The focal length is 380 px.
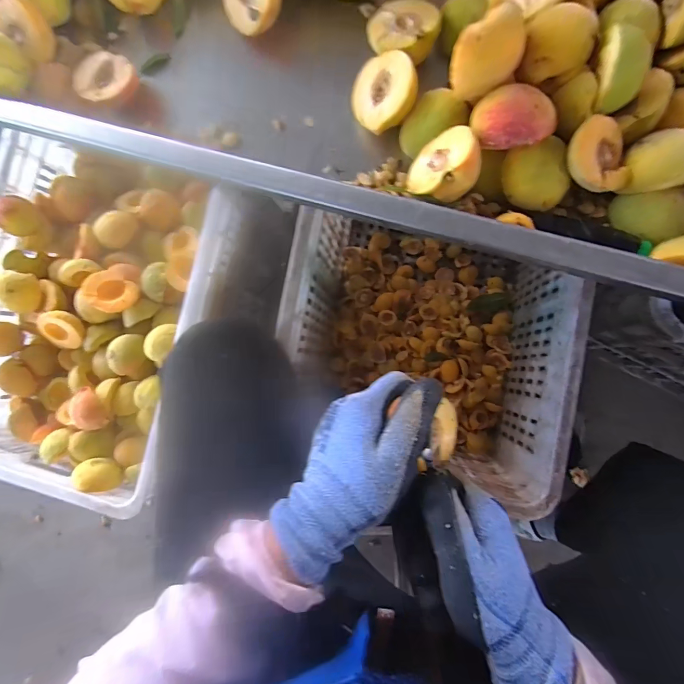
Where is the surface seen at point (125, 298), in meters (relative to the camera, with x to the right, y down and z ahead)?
(-0.308, -0.062, 0.544)

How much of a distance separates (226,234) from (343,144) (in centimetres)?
26.0

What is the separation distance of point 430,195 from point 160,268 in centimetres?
42.1

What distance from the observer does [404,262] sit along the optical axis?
29.92 inches

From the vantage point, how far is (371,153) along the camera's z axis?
0.361m

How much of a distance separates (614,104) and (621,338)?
1.286 ft

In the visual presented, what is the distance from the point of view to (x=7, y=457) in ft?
1.891

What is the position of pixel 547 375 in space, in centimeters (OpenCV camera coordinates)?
(26.3, 4.3, 49.0)

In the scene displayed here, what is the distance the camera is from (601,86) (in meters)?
0.281

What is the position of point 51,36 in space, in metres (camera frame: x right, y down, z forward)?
(-0.291, -0.306, 0.382)

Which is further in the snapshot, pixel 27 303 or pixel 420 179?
pixel 27 303

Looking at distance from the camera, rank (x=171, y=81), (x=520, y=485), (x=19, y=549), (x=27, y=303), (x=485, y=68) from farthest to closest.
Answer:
(x=19, y=549), (x=27, y=303), (x=520, y=485), (x=171, y=81), (x=485, y=68)

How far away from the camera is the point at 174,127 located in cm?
38.4

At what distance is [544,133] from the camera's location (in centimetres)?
28.1

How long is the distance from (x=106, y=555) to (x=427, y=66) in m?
1.023

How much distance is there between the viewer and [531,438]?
0.511m

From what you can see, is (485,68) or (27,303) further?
(27,303)

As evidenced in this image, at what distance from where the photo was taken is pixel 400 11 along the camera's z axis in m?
0.337

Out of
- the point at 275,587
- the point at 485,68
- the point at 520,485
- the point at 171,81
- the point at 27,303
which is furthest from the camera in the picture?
the point at 27,303

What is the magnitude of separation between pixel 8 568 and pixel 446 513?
42.56 inches

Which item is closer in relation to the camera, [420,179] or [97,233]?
[420,179]

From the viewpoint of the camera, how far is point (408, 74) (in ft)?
1.028

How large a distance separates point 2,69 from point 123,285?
0.845 feet
